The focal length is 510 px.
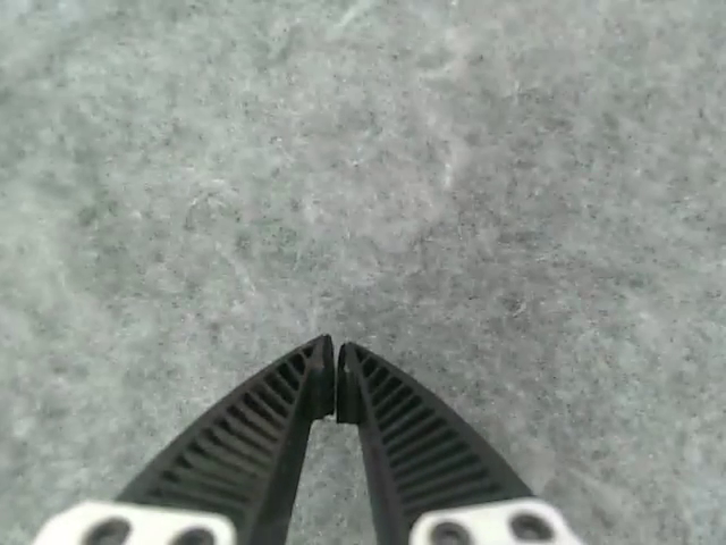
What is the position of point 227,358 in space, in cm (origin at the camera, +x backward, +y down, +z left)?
(-14.4, 2.4, 4.1)

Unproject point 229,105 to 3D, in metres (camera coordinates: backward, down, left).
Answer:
(-0.160, -0.052, 0.045)

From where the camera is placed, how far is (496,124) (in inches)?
6.44

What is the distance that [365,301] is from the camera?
15.0cm

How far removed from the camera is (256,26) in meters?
0.166

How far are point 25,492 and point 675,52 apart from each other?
9.36 inches

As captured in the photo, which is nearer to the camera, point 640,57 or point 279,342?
point 279,342

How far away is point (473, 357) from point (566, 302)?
0.033m

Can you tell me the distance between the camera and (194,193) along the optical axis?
15.4 cm

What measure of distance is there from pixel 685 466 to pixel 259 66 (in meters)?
0.175

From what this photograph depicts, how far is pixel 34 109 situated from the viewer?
0.510 ft

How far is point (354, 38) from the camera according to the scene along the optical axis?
0.547 ft

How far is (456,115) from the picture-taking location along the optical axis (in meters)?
0.163

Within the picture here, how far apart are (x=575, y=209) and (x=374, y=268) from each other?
2.58 inches

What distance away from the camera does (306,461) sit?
0.457 ft

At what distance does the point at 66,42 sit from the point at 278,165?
0.078 m

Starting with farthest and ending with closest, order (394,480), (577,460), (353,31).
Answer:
(353,31) → (577,460) → (394,480)

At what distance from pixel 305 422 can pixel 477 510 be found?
0.150 feet

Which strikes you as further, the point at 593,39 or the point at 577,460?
the point at 593,39

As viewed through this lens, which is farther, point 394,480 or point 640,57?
point 640,57

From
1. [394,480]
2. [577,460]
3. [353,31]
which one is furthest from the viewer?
[353,31]

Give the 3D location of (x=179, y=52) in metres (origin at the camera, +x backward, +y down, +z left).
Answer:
(-0.162, -0.070, 0.062)

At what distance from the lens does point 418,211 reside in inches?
6.15
